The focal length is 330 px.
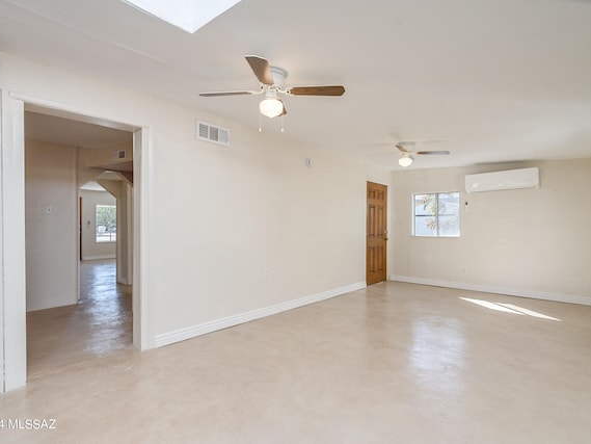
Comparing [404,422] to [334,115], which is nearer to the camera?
[404,422]

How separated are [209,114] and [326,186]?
8.01ft

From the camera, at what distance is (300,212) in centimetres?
510

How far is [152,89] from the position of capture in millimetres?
3140

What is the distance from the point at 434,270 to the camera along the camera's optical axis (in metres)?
6.94

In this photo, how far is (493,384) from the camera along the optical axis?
263 centimetres

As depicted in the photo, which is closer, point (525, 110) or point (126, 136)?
point (525, 110)

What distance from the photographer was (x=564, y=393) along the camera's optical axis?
2480 mm

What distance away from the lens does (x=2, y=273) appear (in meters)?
2.47

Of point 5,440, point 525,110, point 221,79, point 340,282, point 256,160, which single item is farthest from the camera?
point 340,282

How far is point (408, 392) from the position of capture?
8.15 ft

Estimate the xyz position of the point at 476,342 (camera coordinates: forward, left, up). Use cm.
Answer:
(355, -195, -130)

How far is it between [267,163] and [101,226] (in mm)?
9590

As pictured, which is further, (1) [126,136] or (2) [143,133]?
(1) [126,136]

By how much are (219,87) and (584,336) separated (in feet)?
15.8

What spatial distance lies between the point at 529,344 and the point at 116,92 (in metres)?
4.85

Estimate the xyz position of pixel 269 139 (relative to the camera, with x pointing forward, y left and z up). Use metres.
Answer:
(4.55, 0.36, 1.13)

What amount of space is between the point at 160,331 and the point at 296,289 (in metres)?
2.16

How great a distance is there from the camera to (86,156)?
212 inches

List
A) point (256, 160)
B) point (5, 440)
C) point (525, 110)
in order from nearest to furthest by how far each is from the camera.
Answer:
point (5, 440)
point (525, 110)
point (256, 160)

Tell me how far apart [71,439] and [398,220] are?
674 cm

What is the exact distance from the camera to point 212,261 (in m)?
3.87

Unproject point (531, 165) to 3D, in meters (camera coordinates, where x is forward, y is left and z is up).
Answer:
(5.86, -4.20, 1.00)
